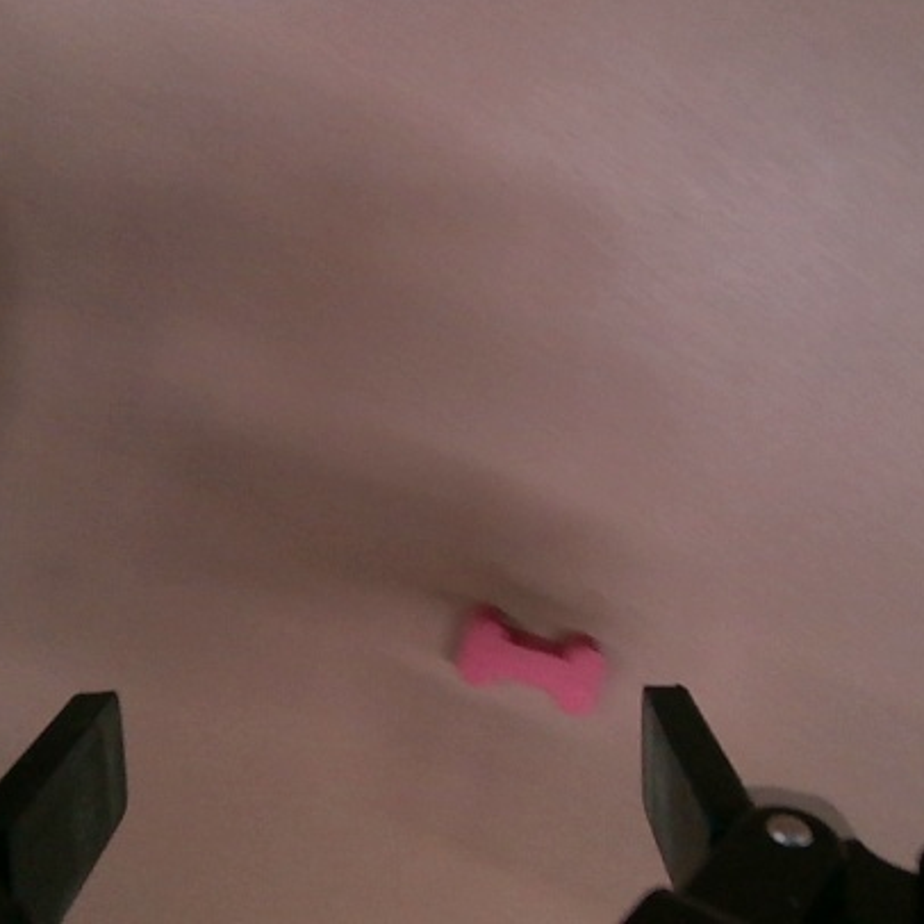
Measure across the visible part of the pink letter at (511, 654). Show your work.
True span ≈ 3.6 cm
Opposite edges: (455, 637), (603, 682)
Span in pixels = √((603 − 455)² + (682 − 637)²) = 155 px
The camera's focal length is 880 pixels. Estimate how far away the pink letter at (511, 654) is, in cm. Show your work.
Distance = focal length × true span ÷ span in pixels = 880 × 3.6 ÷ 155 = 20.4 cm
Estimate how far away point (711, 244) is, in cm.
19.0
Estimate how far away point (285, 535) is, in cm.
20.9
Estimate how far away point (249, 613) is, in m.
0.21
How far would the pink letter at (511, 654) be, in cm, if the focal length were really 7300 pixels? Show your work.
Distance = focal length × true span ÷ span in pixels = 7300 × 3.6 ÷ 155 = 169.5 cm
